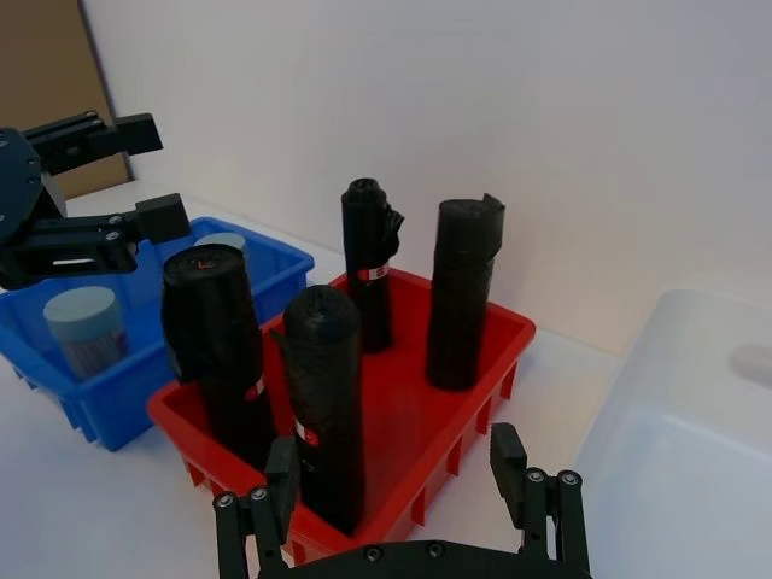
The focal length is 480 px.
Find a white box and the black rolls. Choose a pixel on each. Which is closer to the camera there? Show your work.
White box: pixel (639, 386), depth ~ 37.8 cm
Black rolls: pixel (327, 399), depth ~ 24.0 cm
Depths: 24.0 < 37.8
Answer: black rolls
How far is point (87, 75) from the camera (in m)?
0.752
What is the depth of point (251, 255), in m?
0.515
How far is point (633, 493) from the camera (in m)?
0.331
